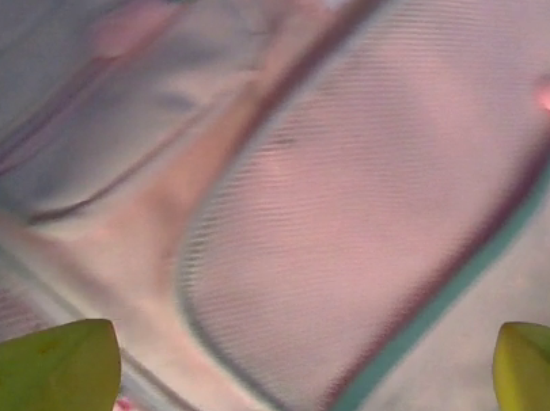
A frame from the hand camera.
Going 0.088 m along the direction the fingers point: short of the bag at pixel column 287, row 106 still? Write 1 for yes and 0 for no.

1

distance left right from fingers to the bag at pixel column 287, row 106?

0.007 m left

